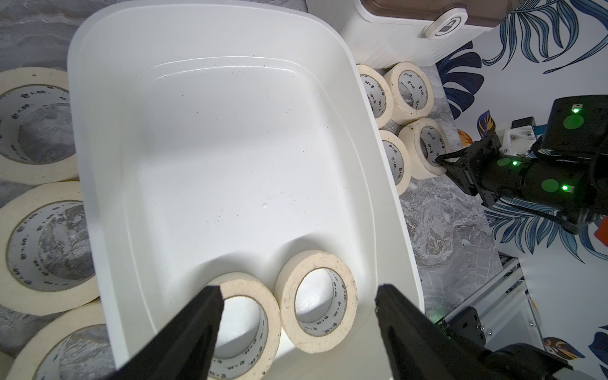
(1) The gripper needs to line up with the storage box at (75, 98); what side-to-side move does that take? Roughly is fine.
Solution: left: 19 centimetres
(2) gripper cam: up or down to line up with the storage box at (75, 98)?
Solution: up
(3) The storage box at (75, 98) is how far from the camera? Roughly is fine.
Solution: 18 centimetres
